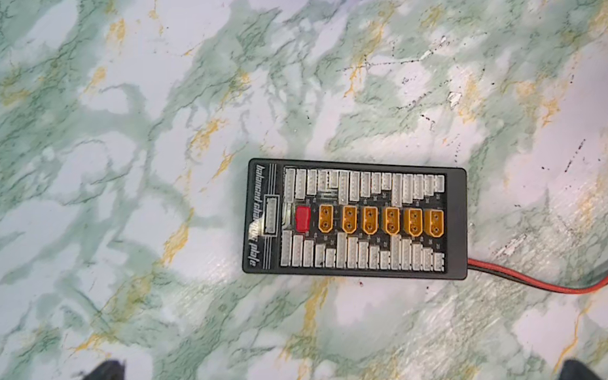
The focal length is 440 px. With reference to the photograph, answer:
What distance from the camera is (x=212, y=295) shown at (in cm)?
30.5

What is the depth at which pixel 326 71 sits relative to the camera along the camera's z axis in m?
0.306

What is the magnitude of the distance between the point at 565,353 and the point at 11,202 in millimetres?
383

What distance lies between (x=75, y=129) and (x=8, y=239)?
7.8cm

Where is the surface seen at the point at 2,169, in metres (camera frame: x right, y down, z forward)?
(-0.200, -0.016, 0.307)

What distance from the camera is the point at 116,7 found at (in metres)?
0.307

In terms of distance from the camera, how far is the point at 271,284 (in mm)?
304

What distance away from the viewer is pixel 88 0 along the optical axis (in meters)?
0.307

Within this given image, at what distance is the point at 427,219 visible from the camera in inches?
11.14

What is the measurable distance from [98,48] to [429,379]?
0.309 meters

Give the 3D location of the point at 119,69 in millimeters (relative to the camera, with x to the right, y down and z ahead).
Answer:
(-127, -80, 307)

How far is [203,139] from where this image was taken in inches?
12.05

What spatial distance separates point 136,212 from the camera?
0.306 meters

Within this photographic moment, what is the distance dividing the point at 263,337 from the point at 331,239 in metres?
0.077

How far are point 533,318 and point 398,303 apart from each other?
9.3 centimetres

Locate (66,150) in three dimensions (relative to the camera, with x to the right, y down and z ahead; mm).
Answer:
(-159, -27, 307)

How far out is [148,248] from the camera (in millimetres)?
305

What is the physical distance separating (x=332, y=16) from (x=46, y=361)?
285mm
